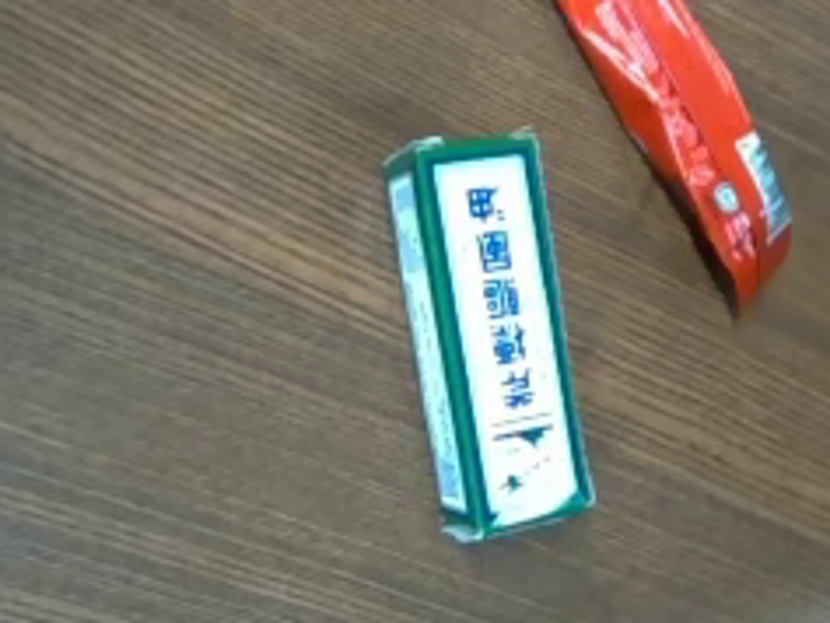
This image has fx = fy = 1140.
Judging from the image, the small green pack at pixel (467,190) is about 3.6 inches long.
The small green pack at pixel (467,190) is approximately 1.4 inches in width.
